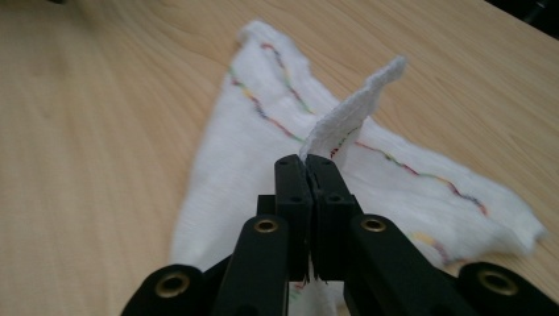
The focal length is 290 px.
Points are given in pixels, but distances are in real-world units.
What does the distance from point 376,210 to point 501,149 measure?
125 millimetres

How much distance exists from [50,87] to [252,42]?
16.0 centimetres

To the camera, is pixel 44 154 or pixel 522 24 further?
pixel 522 24

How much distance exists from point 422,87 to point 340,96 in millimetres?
78

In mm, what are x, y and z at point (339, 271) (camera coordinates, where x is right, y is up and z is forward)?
(16, -31, 78)

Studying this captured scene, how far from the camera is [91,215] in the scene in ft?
0.526

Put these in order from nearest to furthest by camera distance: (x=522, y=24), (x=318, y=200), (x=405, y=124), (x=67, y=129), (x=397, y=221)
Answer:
1. (x=318, y=200)
2. (x=397, y=221)
3. (x=67, y=129)
4. (x=405, y=124)
5. (x=522, y=24)

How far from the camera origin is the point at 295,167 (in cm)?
10.1

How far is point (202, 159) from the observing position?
18.0 centimetres

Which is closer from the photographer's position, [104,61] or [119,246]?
[119,246]

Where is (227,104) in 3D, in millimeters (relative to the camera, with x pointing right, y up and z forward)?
(-37, 39, 209)

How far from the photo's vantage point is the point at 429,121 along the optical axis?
0.745ft

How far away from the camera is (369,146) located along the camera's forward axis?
0.662ft

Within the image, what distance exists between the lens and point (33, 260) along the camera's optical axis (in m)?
0.145

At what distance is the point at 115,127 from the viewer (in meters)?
0.196

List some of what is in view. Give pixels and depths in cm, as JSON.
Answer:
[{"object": "cloth", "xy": [264, 132], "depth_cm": 19.5}]

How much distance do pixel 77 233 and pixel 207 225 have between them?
7.1 cm

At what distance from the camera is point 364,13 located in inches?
12.35
